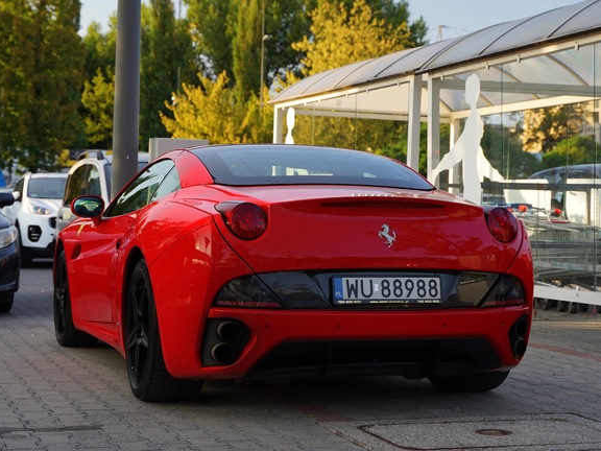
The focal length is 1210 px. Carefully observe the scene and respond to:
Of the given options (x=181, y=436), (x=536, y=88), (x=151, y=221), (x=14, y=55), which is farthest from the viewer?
(x=14, y=55)

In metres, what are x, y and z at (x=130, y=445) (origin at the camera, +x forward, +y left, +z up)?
(5.14, 0.72, -0.94)

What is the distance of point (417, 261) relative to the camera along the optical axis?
225 inches

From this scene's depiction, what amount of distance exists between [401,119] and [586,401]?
16.0 meters

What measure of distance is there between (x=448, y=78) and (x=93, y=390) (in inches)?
374

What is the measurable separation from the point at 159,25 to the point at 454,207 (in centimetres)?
7281

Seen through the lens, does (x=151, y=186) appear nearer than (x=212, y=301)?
No

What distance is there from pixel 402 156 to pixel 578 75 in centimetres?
1177

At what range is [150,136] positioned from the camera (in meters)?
75.5

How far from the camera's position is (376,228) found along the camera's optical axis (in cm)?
569

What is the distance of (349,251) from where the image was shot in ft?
18.3

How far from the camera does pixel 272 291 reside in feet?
18.0

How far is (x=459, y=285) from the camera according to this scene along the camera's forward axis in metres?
5.80

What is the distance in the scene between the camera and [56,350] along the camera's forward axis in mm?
8674

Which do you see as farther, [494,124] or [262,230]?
[494,124]

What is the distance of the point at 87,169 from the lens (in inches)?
606

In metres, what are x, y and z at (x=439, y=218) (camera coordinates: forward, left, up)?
(5.86, -0.68, 0.03)

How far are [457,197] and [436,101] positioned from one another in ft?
30.9

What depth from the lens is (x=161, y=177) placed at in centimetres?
700

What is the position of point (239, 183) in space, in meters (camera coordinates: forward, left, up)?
(6.18, 0.31, 0.22)

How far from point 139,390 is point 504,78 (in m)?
8.75

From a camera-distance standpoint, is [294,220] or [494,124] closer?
[294,220]

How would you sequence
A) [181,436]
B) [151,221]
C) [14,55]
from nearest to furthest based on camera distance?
[181,436] < [151,221] < [14,55]
